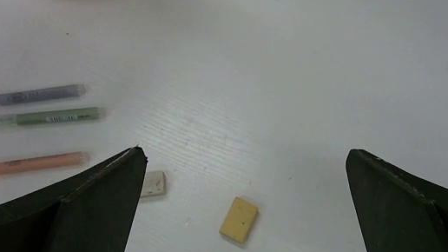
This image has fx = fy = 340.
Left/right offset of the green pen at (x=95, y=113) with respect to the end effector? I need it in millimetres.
143 mm to the left.
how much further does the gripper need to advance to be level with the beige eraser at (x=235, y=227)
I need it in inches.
Roughly 1.1 in.
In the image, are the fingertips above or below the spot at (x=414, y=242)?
Above.
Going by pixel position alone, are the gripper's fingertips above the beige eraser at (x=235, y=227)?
Yes.
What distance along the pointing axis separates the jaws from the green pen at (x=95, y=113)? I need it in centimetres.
Roughly 12.7 cm.
